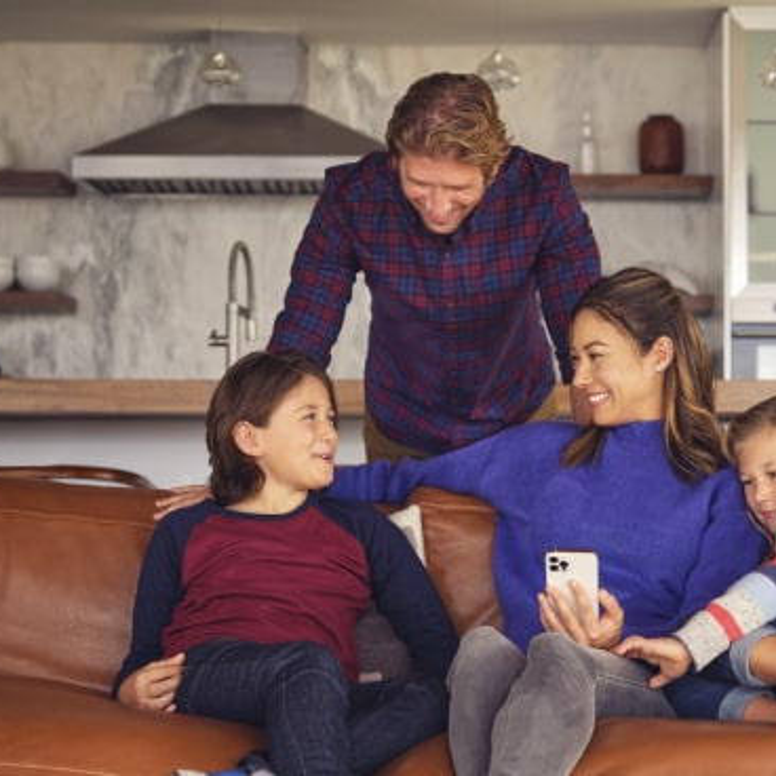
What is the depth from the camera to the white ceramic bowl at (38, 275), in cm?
593.4
